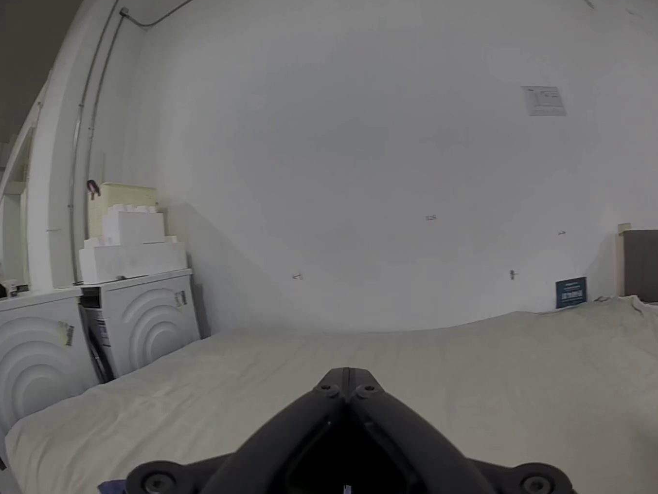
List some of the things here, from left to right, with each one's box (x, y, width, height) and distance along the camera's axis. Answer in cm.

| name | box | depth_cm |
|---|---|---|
| white foam block | [79, 242, 108, 43] | 115.4 |
| white washing machine | [81, 269, 119, 108] | 92.7 |
| white foam block | [102, 209, 63, 36] | 95.9 |
| white paper sign | [522, 87, 44, 29] | 98.4 |
| dark blue box | [556, 277, 31, 32] | 99.1 |

